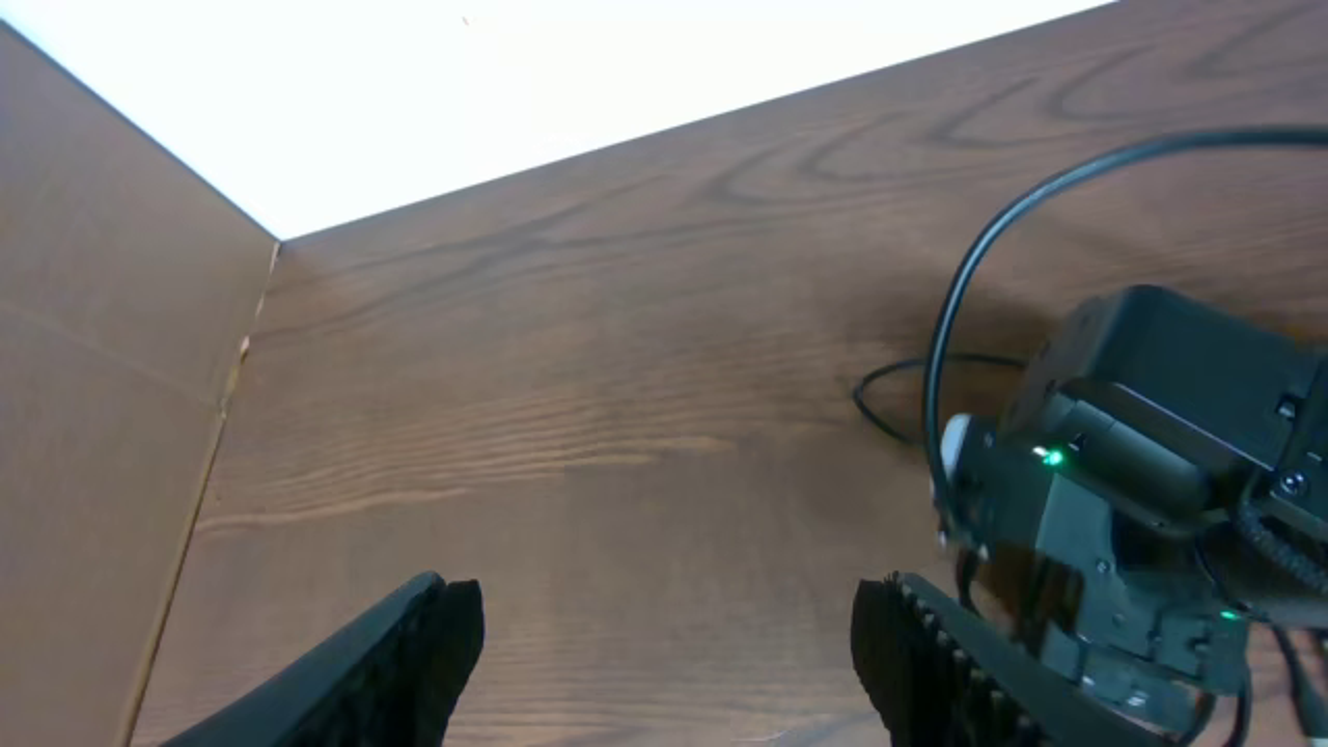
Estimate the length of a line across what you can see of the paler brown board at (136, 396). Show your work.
Physical size ≈ 52.8 cm
Edge pixels: (136, 129), (136, 708)
Size in pixels = 708 − 129 = 579 px
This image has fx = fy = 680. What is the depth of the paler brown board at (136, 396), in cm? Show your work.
Distance = focal length × physical size / size in pixels = 680 × 52.8 / 579 = 62.0 cm
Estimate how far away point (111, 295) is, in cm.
59.8
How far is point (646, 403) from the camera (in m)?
0.54
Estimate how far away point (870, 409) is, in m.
0.48
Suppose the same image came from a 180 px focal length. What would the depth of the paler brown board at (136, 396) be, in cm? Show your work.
Distance = focal length × physical size / size in pixels = 180 × 52.8 / 579 = 16.4 cm
